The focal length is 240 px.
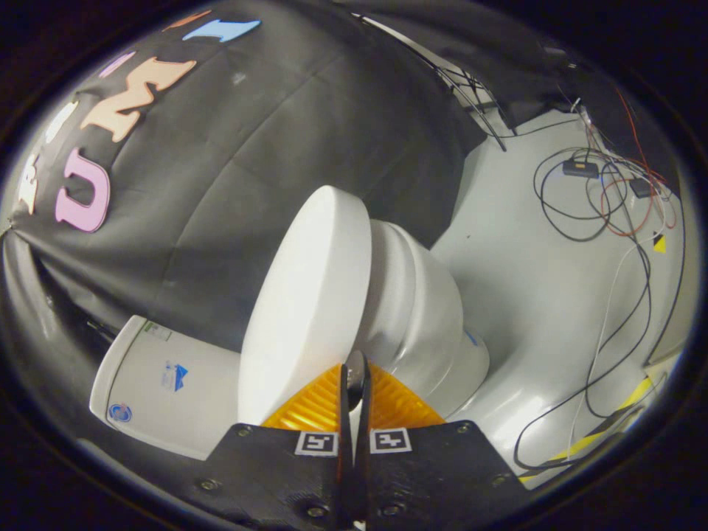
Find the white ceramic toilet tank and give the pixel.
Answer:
(159, 387)

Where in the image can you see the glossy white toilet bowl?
[425,310]

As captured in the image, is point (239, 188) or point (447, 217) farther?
point (447, 217)

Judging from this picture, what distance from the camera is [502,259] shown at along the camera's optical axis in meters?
0.525

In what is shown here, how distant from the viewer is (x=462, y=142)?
29.93 inches

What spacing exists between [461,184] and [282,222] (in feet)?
2.161

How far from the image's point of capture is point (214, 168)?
50.2cm

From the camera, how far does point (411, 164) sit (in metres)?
0.644

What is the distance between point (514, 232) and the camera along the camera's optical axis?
0.529 meters

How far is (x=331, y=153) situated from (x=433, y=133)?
13.75 inches

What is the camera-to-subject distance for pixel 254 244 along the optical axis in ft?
2.045

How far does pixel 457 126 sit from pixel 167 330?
1.180m

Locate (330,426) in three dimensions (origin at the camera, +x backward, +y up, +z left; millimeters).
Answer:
(-75, -73, 9)

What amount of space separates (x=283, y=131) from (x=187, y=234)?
1.332 ft

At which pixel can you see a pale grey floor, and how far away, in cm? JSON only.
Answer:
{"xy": [539, 295], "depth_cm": 38.9}

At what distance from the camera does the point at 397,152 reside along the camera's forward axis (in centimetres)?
61.3

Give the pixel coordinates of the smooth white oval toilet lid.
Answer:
(307, 302)

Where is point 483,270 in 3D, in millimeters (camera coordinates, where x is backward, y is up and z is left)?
(-555, -11, -330)

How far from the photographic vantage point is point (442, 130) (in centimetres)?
64.8

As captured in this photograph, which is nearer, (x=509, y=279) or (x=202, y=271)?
(x=509, y=279)

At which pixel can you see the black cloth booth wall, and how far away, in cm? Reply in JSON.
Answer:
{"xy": [229, 184], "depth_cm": 53.3}

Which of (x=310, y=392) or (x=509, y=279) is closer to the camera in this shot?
(x=310, y=392)
